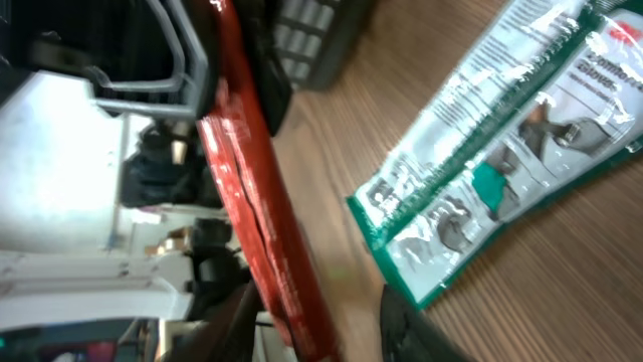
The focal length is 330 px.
- Estimate the distance from the camera to the spot at x=176, y=214.
- 9.9 feet
- Work out whether the spot at x=20, y=201 or the spot at x=214, y=21 is the more distant one.
- the spot at x=20, y=201
- Measure the straight-line distance from the spot at x=214, y=21 to the spot at x=63, y=206.
- 11.1 feet
- Please tell me the depth of the spot at x=170, y=196 as seen from the camera.
- 8.1 feet
- The spot at x=63, y=206 or the spot at x=33, y=133, which one's closer?
- the spot at x=33, y=133
- So how far away from us is the spot at x=332, y=234 in this picture?
- 1.4 feet
- Could you work out the distance between the spot at x=33, y=133 and the spot at x=176, y=214?
- 4.0 feet
